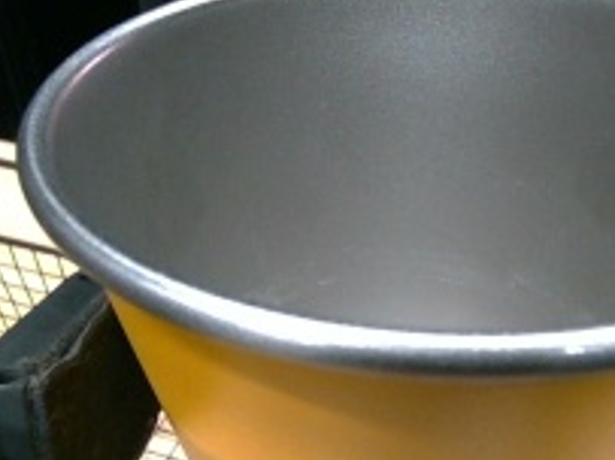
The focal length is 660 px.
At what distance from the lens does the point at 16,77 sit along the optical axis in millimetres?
1377

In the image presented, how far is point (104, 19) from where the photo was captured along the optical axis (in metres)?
1.475

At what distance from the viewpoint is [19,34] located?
1351mm

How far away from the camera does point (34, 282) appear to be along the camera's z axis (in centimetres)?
40.1

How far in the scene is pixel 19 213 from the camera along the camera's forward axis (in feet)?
1.501

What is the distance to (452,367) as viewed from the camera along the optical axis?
39 mm

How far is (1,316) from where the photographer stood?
1.232 ft
